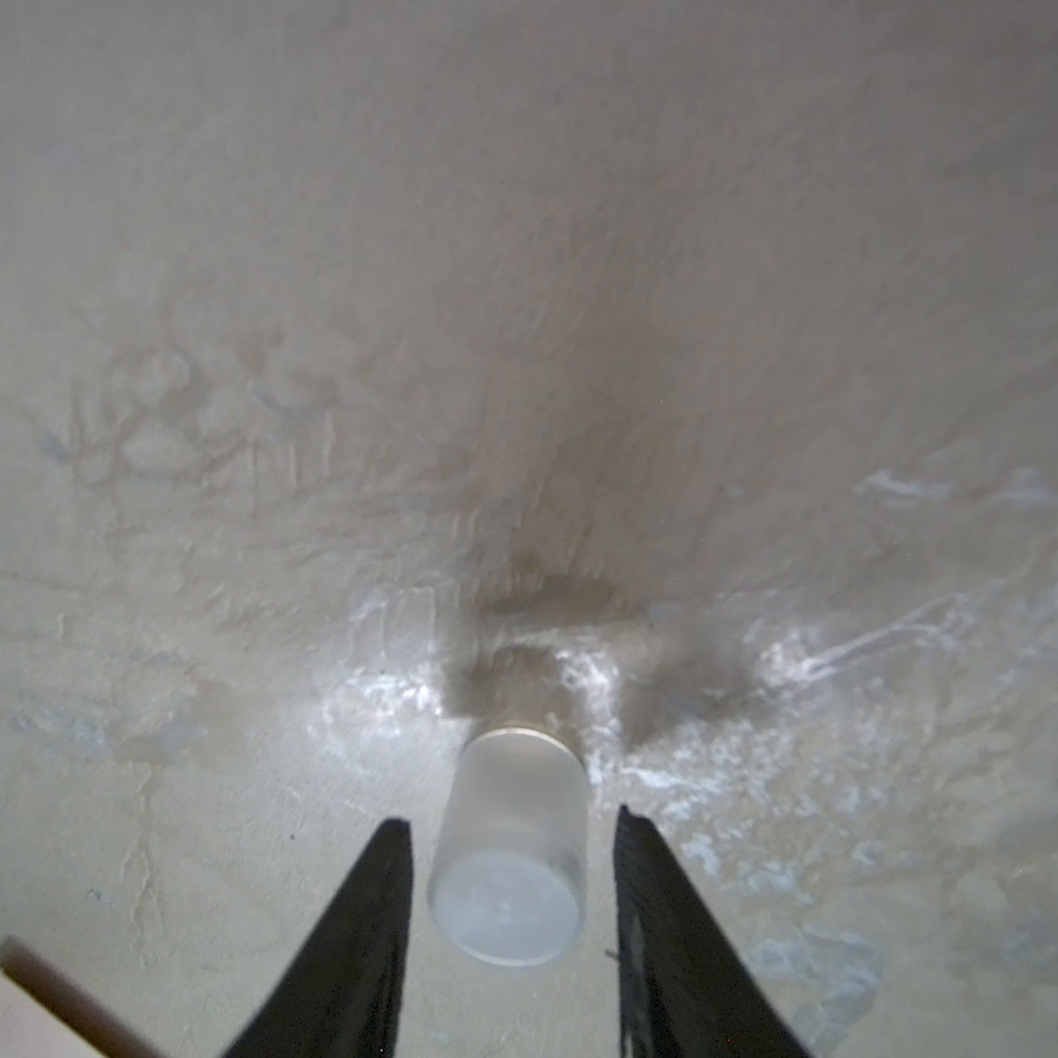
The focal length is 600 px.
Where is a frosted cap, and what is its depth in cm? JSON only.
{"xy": [504, 905], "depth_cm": 9.0}
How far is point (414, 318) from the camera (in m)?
0.087
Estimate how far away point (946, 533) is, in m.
0.088
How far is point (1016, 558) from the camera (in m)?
0.089
